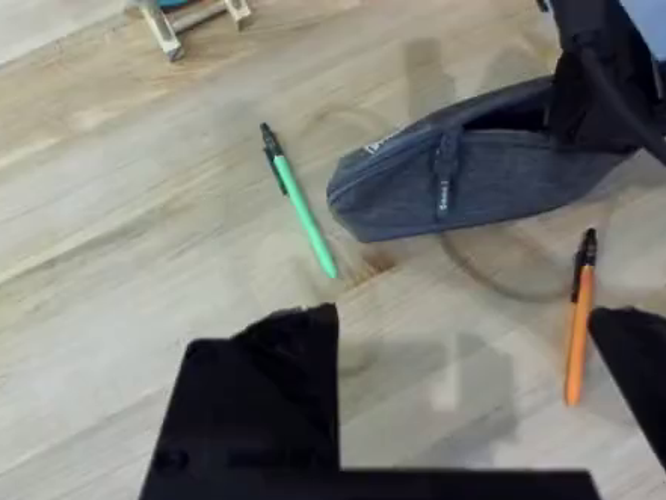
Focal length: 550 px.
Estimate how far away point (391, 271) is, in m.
0.46
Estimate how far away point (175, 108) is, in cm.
47.8
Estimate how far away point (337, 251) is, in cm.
45.7
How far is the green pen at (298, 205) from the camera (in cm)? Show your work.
True size ≈ 14.5 cm
Edges: (260, 124), (332, 277)
Size in pixels = √((332 - 260)² + (277 - 124)²) = 169 px
Depth = focal length × true size / size in pixels = 550 × 14.5 / 169 = 47.2 cm
